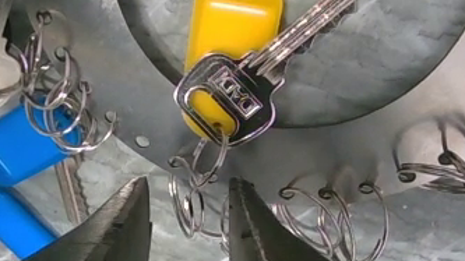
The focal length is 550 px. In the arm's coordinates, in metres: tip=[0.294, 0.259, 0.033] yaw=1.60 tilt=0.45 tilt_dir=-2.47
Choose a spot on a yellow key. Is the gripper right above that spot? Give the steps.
Yellow key: at (238, 7)
Spot straight below the gripper: (205, 155)
Gap right in the image ≈ 0.009 m
Gap up in the image ≈ 0.048 m
Image right, in the arm's axes = (cos(yaw), sin(yaw)) = (cos(1.60), sin(1.60)) = (-0.029, 1.000)
Image up, in the arm's axes = (-sin(yaw), cos(yaw)) = (-1.000, -0.029)
Move = gap right × image right + gap up × image up = 0.009 × (-0.029, 1.000) + 0.048 × (-1.000, -0.029) = (-0.048, 0.008) m
New position = tip + move = (0.294, 0.259) + (-0.048, 0.008) = (0.246, 0.267) m
Length of the move = √((-0.048)² + 0.008²) = 0.049 m
Lined up (within 0.02 m)? 0.049 ≥ 0.02, so no
